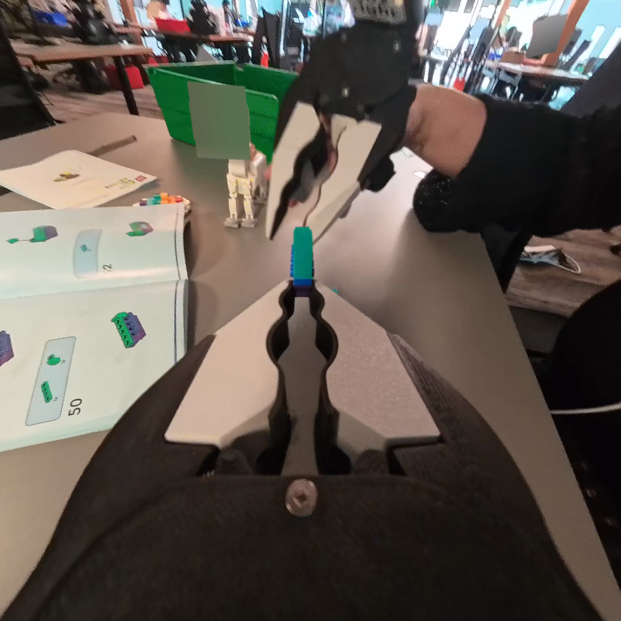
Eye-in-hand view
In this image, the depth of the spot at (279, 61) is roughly 59.2 inches.
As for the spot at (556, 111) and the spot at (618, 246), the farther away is the spot at (618, 246).
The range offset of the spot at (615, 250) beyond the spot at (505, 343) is 68.5 inches.
